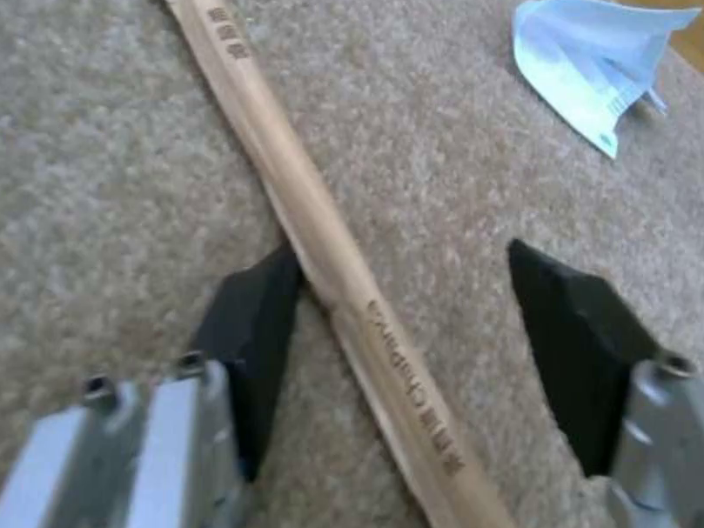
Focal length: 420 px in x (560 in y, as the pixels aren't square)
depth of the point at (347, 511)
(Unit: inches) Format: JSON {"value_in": 5}
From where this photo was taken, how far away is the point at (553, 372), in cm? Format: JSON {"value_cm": 11}
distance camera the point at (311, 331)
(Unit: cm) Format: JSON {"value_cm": 15}
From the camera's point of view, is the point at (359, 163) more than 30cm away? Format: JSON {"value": false}
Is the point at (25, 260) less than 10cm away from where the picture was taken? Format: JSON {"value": false}
